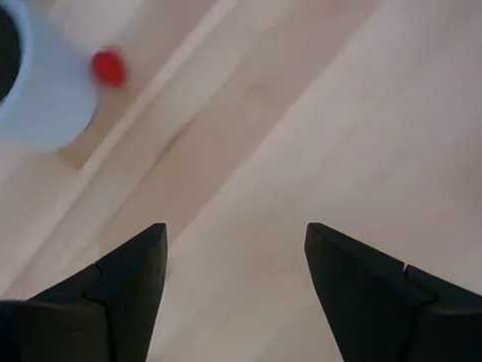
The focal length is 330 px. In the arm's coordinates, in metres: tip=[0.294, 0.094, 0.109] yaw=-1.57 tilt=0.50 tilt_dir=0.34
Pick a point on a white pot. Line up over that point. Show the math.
White pot: at (39, 119)
Spot straight below the gripper: (245, 232)
Offset right in the picture ~ -0.124 m
Offset up in the picture ~ 0.071 m
Picture right, in the arm's axes = (cos(yaw), sin(yaw)) = (cos(-1.57), sin(-1.57)) = (0.001, -1.000)
Picture up, in the arm's axes = (-sin(yaw), cos(yaw)) = (1.000, 0.001)
Move = offset right * picture right + offset up * picture up = -0.124 * (0.001, -1.000) + 0.071 * (1.000, 0.001) = (0.071, 0.124) m
Goal = tip + move = (0.294, 0.094) + (0.071, 0.124) = (0.365, 0.218) m
Length of the move = sqrt(0.071**2 + 0.124**2) = 0.143 m
Lined up before moving (within 0.02 m)? 0.143 >= 0.02, so no
